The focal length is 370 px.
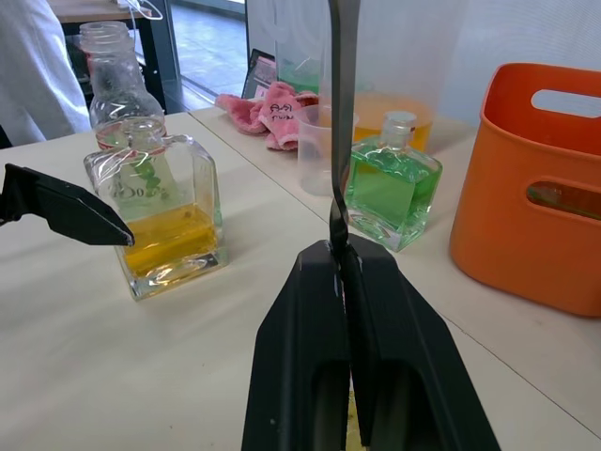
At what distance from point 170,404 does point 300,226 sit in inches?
8.61

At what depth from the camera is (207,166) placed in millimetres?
285

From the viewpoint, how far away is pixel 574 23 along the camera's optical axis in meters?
0.574

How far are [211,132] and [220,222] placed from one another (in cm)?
32.1

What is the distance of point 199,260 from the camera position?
326 millimetres

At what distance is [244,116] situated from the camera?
1.968ft

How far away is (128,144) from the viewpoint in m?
0.266

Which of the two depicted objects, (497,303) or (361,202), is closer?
(497,303)

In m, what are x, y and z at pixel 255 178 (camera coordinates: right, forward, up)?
(-0.059, 0.486, 0.059)

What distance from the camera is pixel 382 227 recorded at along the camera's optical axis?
0.384m

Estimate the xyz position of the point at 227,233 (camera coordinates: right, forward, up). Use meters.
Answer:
(-0.077, 0.390, -0.011)

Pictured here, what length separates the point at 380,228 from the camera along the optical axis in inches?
15.21

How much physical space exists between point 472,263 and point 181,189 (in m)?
0.263

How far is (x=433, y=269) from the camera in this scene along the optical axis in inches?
14.27

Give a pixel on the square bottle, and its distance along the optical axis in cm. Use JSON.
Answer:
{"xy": [170, 216], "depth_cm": 28.8}

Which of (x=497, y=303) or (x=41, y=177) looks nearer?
(x=41, y=177)

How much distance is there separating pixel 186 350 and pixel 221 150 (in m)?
0.338

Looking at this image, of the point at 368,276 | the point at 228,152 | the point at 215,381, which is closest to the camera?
the point at 368,276
